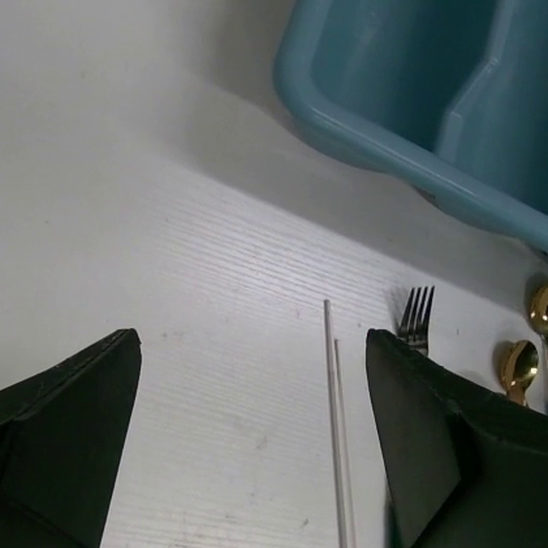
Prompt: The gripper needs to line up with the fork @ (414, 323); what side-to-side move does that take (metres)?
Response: right 0.115 m

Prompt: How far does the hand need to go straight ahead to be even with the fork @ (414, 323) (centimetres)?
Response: 13.5 cm

